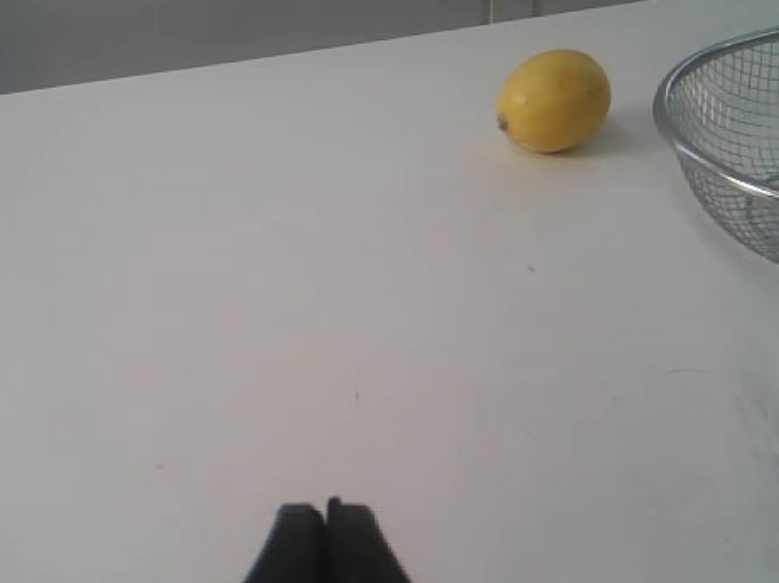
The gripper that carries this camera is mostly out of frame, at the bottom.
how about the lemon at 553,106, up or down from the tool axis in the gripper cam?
Up
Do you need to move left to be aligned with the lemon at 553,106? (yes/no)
No
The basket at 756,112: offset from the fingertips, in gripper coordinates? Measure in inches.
9.0 in to the right, then 1.2 in up, then 13.8 in forward
